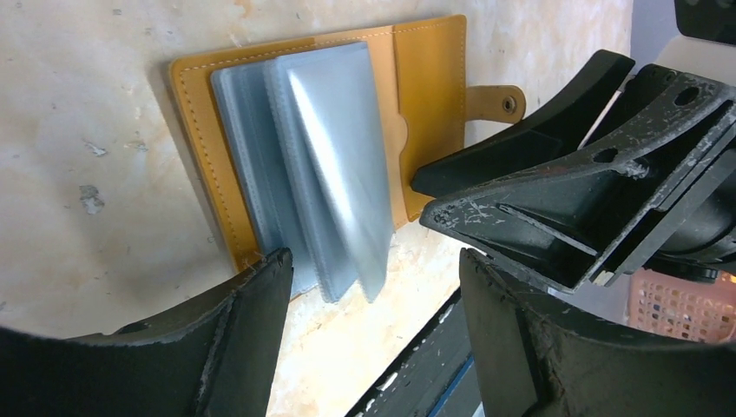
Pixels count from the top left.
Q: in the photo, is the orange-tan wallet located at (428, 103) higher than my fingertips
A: yes
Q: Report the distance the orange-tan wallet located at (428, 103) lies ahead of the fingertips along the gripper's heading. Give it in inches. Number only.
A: 3.7
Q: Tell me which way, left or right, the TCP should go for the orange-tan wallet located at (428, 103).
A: right
